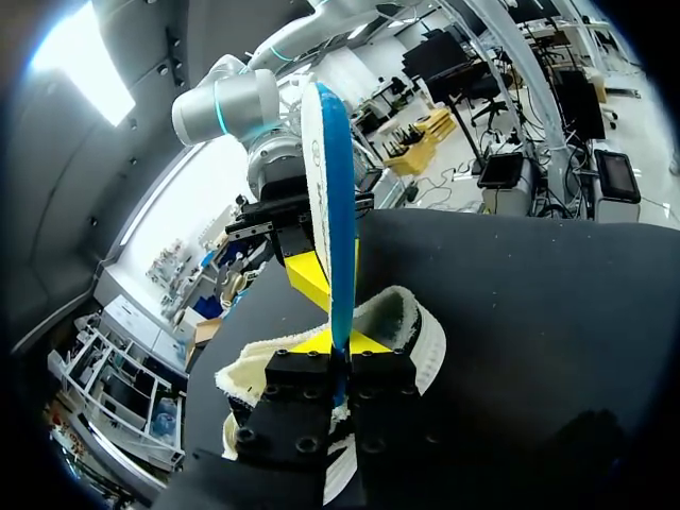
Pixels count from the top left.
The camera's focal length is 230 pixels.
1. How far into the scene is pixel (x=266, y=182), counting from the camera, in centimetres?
18.3 centimetres
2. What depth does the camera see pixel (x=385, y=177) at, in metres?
1.754 metres
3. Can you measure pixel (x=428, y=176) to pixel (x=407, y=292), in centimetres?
200.6 centimetres
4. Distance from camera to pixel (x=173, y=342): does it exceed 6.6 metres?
no
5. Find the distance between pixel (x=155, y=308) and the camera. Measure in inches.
127.2 inches
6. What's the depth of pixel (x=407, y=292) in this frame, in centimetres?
15.8 centimetres
